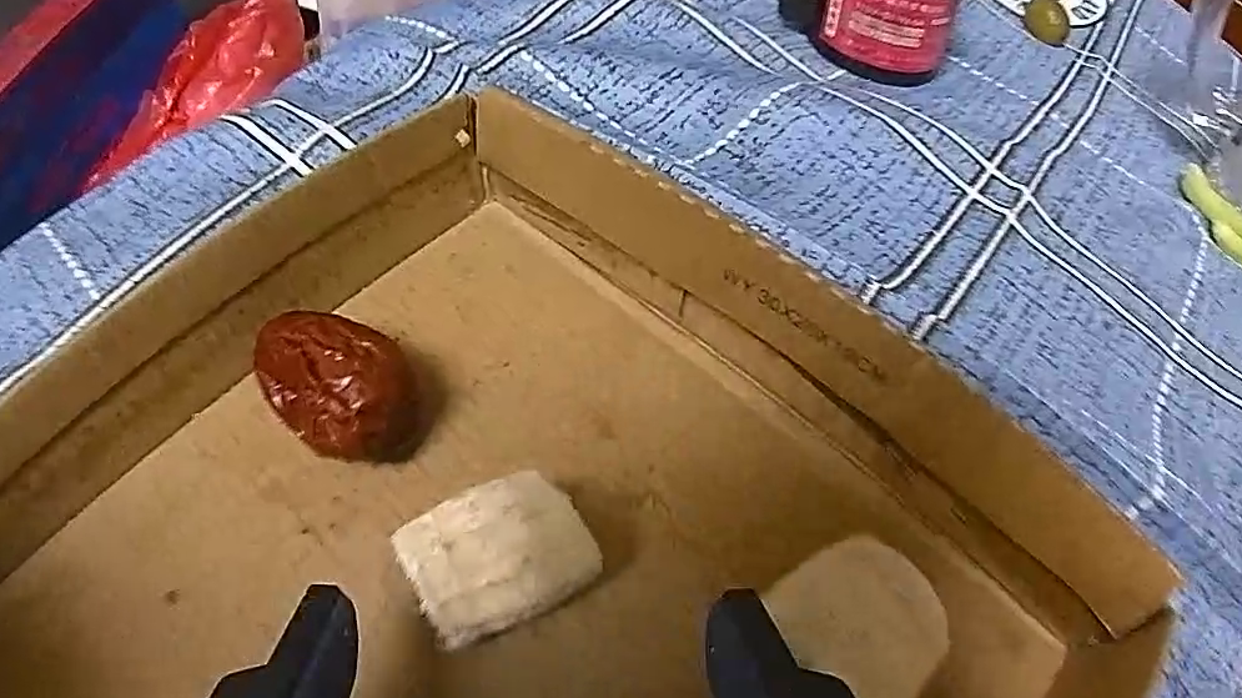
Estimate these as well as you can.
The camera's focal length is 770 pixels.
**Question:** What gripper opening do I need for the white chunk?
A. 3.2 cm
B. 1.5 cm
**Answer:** A. 3.2 cm

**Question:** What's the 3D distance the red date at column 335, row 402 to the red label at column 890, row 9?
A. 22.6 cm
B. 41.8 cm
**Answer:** A. 22.6 cm

